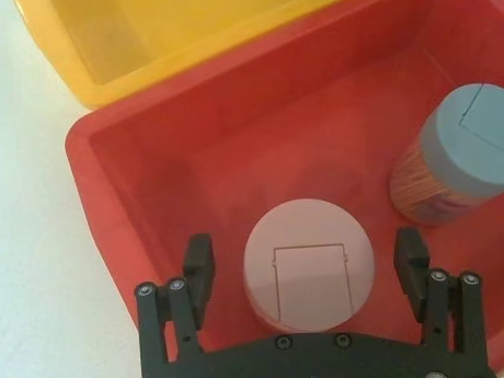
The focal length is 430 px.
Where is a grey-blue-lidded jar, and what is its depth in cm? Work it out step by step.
Position in the image: (480, 144)
Opposite edges: (434, 109), (488, 199)
Size in pixels = √((488 − 434)² + (199 − 109)²) = 105 px
Physical size ≈ 4.7 cm
Distance = focal length × physical size / size in pixels = 430 × 4.7 / 105 = 19.2 cm
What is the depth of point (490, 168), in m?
0.180
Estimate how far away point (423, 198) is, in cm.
21.9
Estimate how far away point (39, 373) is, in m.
0.215
